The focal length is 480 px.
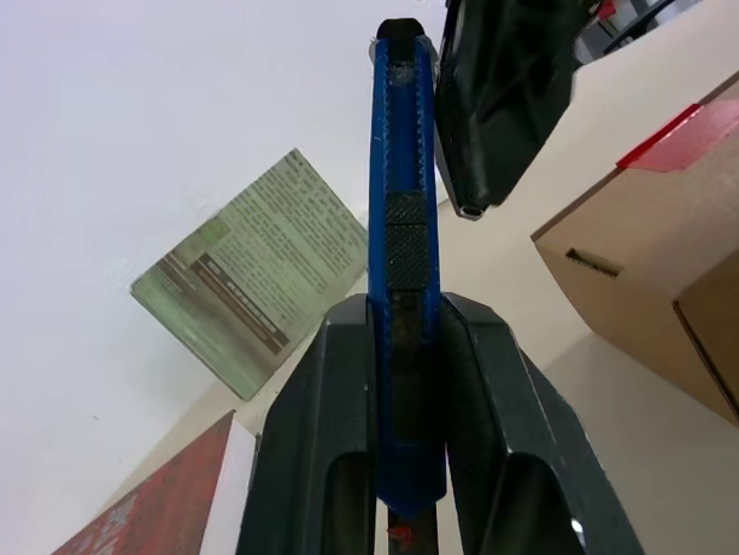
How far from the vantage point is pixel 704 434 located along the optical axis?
160 mm

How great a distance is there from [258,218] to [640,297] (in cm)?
46.9

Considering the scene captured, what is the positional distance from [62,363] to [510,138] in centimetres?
66.0

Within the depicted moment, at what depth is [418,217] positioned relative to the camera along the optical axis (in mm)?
92

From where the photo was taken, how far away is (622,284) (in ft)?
0.534

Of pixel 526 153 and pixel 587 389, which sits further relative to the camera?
pixel 587 389

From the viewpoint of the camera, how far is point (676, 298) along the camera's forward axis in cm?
14.0

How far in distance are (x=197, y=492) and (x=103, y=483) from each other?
34.8 cm

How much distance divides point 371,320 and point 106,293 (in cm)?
66.6

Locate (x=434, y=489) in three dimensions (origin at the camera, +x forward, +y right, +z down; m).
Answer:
(0.079, 0.011, 0.036)

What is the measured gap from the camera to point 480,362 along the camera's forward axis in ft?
0.221

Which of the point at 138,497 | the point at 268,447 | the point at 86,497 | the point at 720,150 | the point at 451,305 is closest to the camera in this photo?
the point at 268,447

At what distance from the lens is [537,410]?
61mm

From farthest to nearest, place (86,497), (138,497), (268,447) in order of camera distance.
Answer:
(86,497), (138,497), (268,447)

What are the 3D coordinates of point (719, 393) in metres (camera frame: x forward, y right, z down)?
(0.152, 0.114, 0.038)

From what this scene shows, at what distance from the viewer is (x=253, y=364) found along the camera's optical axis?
533 mm

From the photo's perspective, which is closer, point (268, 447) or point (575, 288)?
point (268, 447)

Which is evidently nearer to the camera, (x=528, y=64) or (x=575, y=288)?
(x=528, y=64)

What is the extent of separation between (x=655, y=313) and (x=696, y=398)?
0.150 ft

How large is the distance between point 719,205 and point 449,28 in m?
0.115

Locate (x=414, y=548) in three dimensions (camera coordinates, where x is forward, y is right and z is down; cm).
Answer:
(8.2, 0.8, 4.7)

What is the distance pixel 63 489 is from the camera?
0.565 metres

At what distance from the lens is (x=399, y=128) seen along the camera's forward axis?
10.1cm
